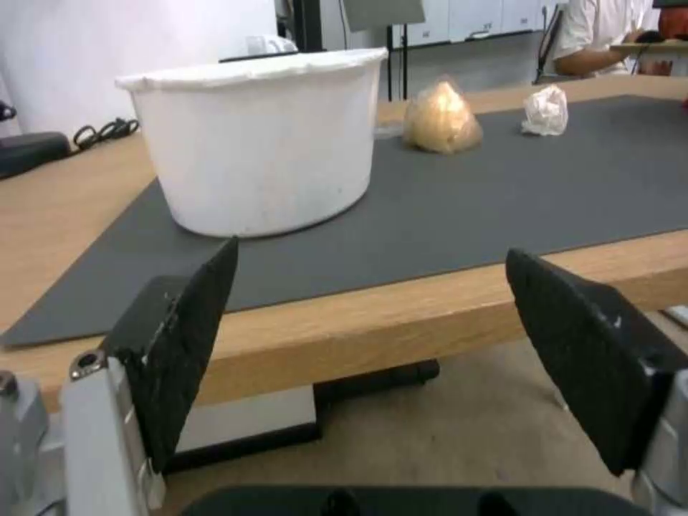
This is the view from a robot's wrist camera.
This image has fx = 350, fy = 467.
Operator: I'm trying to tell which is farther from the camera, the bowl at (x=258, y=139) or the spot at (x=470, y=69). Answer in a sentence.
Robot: Between the bowl at (x=258, y=139) and the spot at (x=470, y=69), the object deeper in the scene is the spot at (x=470, y=69).
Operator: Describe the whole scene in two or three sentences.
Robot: A wooden table with a dark grey mat holds a large white tub and two small items that look wrapped in clear plastic, one of them yellowish. Black gripper fingers are in the foreground, at the near edge of the table. Part of a person in a light shirt can be seen in the background.
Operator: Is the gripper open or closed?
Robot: The gripper is open.
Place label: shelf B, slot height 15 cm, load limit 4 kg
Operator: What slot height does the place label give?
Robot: 15 cm
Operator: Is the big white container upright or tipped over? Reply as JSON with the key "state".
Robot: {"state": "upright"}
